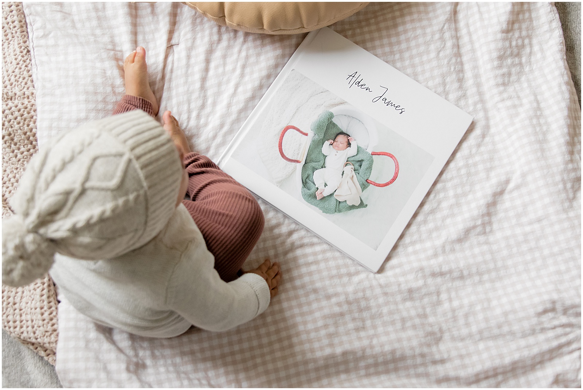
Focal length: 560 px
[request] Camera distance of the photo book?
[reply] 939mm
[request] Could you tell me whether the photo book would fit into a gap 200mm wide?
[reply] no
